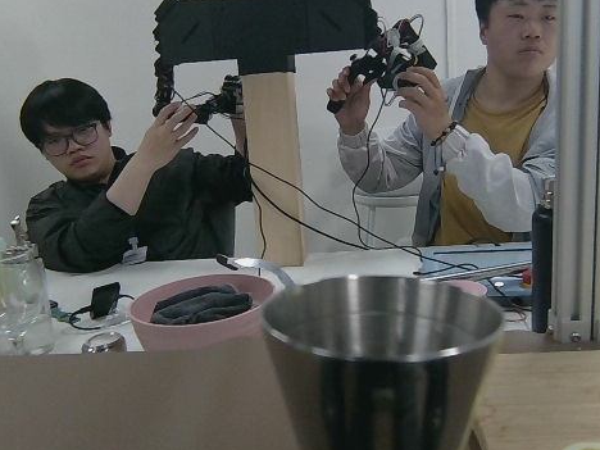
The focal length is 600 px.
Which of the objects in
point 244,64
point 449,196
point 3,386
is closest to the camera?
point 3,386

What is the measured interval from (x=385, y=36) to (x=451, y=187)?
45.7cm

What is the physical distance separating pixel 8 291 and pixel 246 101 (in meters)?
0.594

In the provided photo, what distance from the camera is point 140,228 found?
4.746 ft

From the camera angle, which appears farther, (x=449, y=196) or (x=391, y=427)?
(x=449, y=196)

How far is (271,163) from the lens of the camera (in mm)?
1192

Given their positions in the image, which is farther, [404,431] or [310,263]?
[310,263]

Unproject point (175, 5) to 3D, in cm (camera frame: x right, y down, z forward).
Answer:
(-24.0, -42.2, 114.3)

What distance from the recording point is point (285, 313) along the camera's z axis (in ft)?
0.415

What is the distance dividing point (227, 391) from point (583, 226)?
35.7cm

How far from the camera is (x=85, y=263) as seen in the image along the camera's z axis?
131.2 cm

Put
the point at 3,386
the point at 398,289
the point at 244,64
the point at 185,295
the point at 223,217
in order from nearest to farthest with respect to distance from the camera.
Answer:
the point at 398,289 → the point at 3,386 → the point at 185,295 → the point at 244,64 → the point at 223,217

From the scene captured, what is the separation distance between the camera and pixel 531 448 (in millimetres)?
400

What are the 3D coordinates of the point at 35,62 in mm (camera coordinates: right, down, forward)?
(-1087, -670, 2473)

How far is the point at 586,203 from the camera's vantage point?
53.0 cm

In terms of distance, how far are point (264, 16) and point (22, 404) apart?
81.5cm

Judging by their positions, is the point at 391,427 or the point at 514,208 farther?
the point at 514,208

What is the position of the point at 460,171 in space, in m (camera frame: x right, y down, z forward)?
(0.320, -0.107, 1.171)

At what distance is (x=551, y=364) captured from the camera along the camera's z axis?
19.89 inches

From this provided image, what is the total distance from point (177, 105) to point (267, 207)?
0.296 meters

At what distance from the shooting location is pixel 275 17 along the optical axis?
3.679 feet

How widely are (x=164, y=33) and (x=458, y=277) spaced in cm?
72.7

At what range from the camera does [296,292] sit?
5.13 inches
